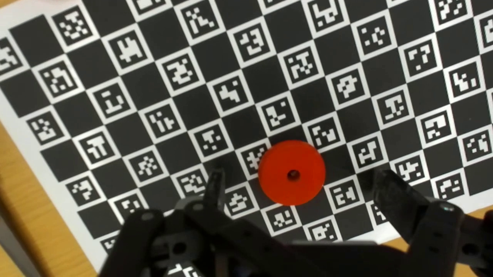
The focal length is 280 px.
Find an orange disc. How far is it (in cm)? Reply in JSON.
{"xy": [291, 167], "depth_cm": 15.2}
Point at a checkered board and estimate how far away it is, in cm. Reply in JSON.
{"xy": [156, 87], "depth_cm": 14.9}
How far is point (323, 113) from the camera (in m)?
0.155
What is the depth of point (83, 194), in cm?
16.3
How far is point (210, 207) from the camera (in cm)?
11.5
